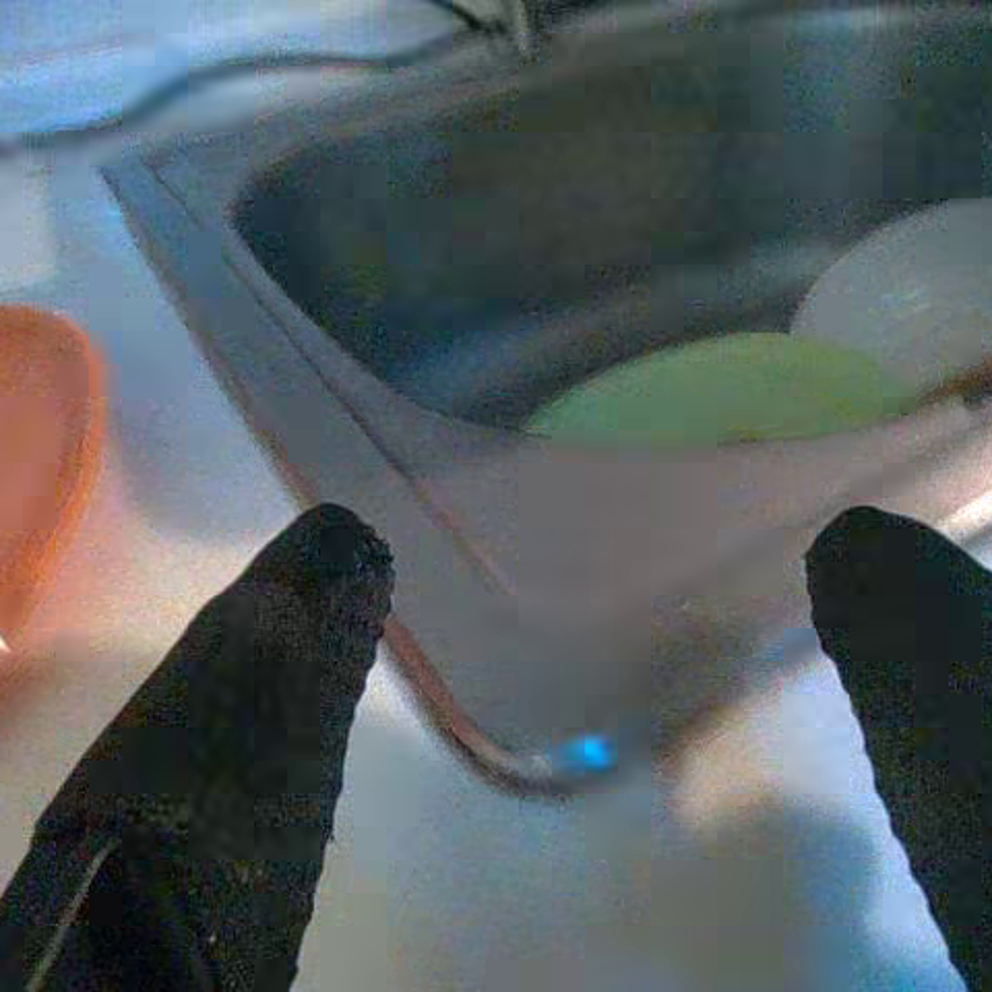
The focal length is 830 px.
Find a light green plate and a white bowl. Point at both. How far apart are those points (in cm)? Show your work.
Light green plate: at (726, 391), depth: about 48.2 cm
White bowl: at (953, 290), depth: about 50.2 cm
Difference in the image plane: about 15.8 cm
Depth difference = 50.2 - 48.2 = 2.0 cm
Total distance = sqrt(difference in the image plane^2 + depth difference^2) = sqrt(15.8^2 + 2.0^2) = 15.9 cm
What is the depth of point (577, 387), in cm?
52.7
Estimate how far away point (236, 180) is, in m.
0.384
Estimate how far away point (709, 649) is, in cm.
14.2
